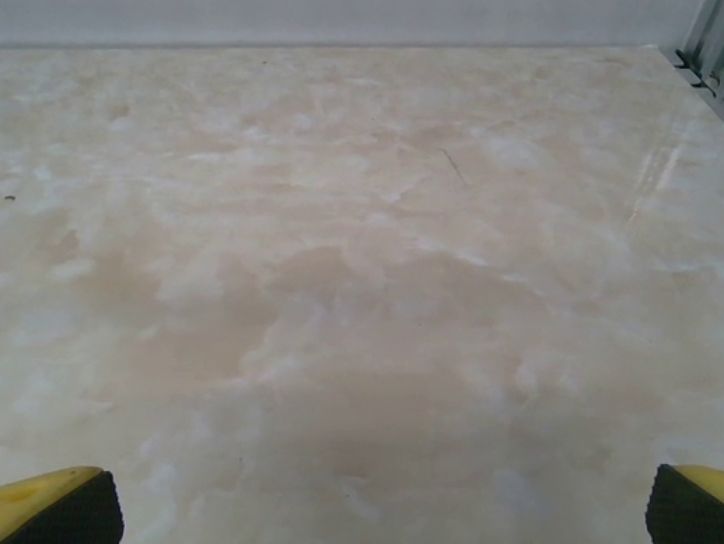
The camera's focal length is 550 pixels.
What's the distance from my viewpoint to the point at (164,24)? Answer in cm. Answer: Roughly 41.1 centimeters from the viewpoint.
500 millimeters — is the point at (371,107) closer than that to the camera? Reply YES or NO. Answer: YES
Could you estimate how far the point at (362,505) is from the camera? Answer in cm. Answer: Looks like 17.3 centimeters.
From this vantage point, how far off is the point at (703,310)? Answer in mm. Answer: The depth is 229 millimeters.
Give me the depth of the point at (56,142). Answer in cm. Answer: Somewhere near 31.0 centimeters.
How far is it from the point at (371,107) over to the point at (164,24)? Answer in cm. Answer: It's about 18.5 centimeters.
